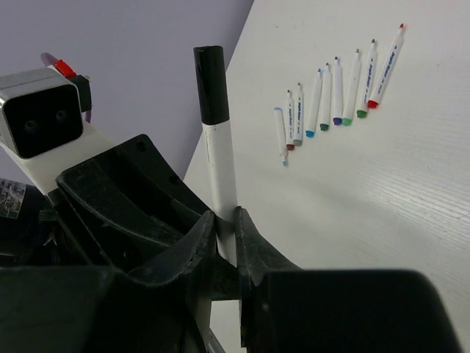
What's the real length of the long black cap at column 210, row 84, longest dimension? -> Judging from the image, the long black cap at column 210, row 84 is about 1.2 inches long.
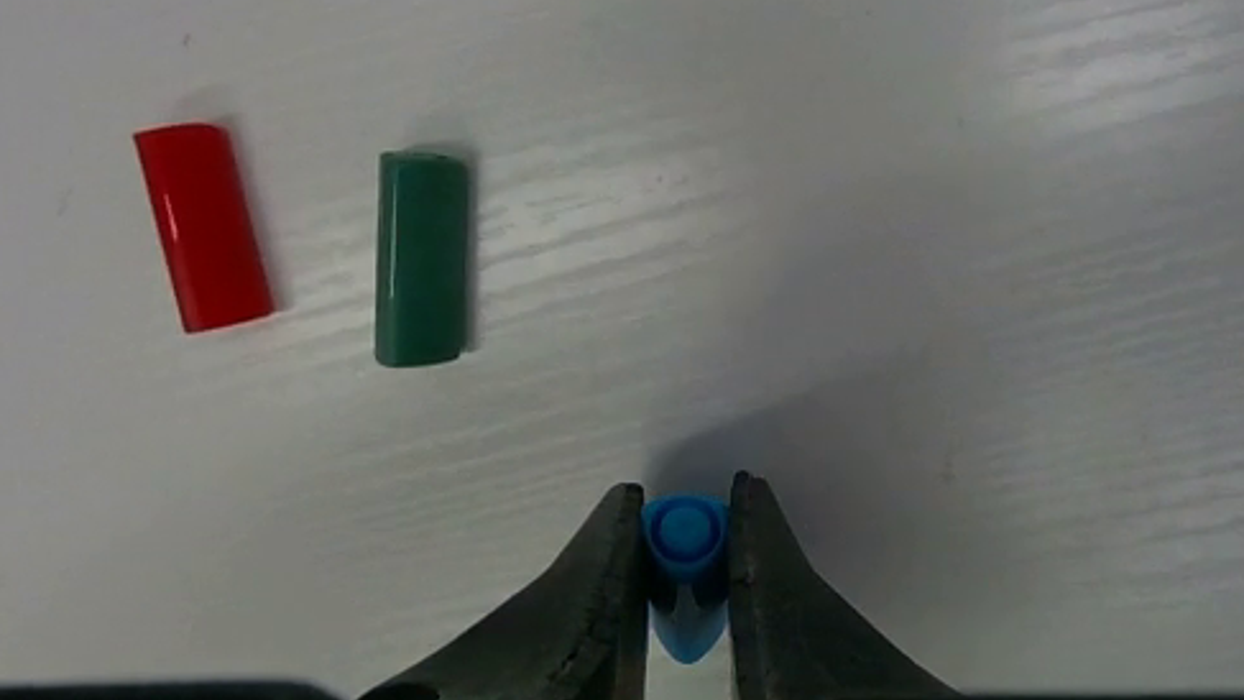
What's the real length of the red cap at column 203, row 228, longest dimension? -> Judging from the image, the red cap at column 203, row 228 is about 1.2 inches long.
